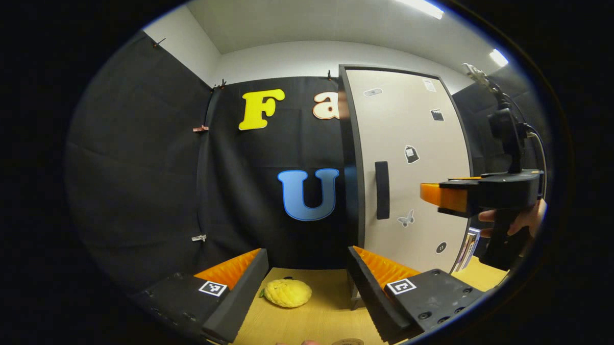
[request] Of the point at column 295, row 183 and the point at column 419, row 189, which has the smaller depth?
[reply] The point at column 419, row 189.
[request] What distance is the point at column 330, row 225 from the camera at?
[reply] 32.1 in.
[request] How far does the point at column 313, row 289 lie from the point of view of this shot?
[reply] 22.6 in.
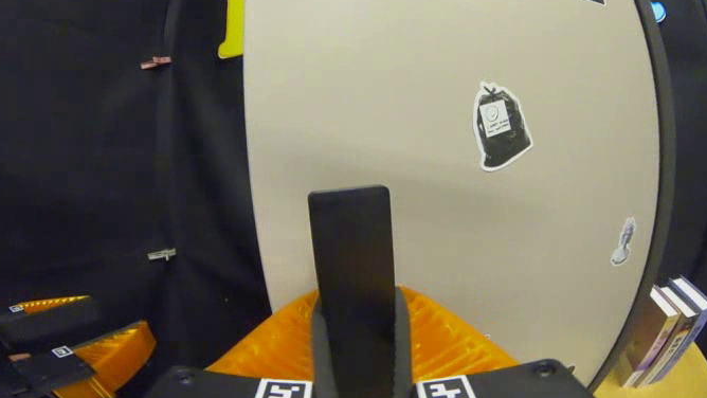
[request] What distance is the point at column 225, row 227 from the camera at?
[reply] 37.4 in.
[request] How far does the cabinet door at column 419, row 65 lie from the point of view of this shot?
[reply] 6.0 in.
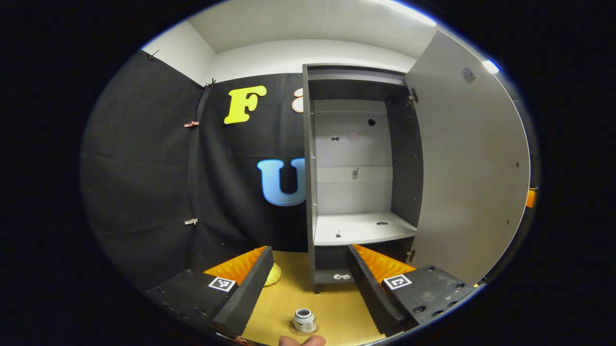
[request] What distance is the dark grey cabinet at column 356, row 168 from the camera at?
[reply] 26.5 in.
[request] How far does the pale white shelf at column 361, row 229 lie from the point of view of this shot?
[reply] 18.7 in.
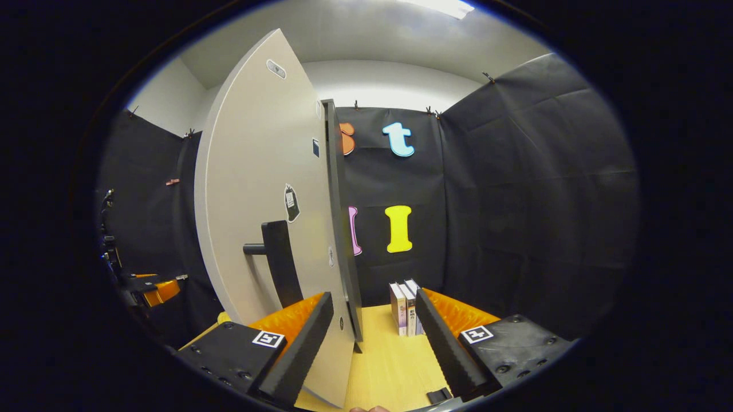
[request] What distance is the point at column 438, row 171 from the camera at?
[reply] 44.0 in.
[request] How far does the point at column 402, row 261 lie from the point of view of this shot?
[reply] 41.2 in.
